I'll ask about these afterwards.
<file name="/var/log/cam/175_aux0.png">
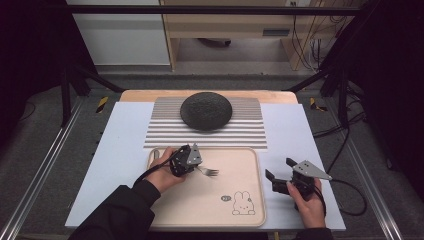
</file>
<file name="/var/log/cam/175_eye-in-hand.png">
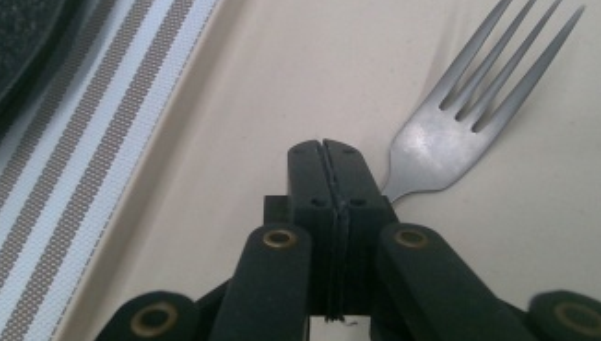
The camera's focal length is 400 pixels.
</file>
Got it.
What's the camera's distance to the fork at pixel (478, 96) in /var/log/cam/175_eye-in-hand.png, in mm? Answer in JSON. {"value_mm": 127}
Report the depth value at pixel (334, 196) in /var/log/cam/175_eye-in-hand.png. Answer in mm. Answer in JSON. {"value_mm": 82}
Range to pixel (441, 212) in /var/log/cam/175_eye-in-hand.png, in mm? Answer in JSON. {"value_mm": 120}
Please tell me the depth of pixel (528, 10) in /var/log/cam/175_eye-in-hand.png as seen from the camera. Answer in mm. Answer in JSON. {"value_mm": 129}
